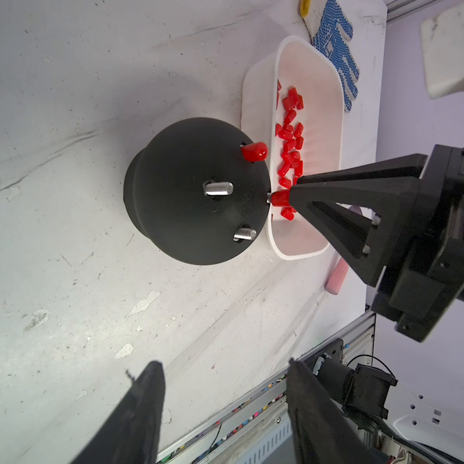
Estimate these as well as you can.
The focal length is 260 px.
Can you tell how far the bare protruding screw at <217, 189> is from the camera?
About 172 millimetres
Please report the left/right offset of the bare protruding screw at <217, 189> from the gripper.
Left by 9 millimetres
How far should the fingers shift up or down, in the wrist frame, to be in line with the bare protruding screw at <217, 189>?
Up by 32 millimetres
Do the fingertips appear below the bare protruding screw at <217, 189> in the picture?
Yes
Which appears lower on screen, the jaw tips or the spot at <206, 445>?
The spot at <206, 445>
